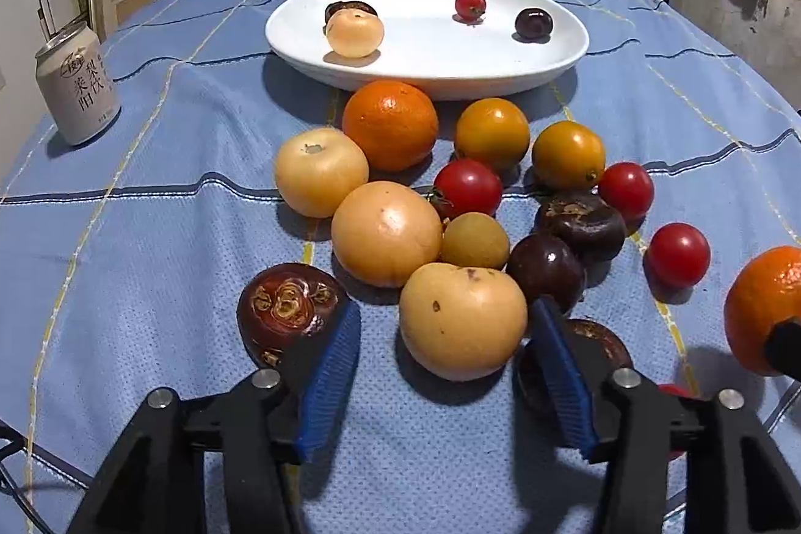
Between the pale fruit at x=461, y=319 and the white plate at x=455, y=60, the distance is 21.5 cm.
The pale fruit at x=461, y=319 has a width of 3.9 cm.
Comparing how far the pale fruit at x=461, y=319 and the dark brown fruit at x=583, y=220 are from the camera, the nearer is the pale fruit.
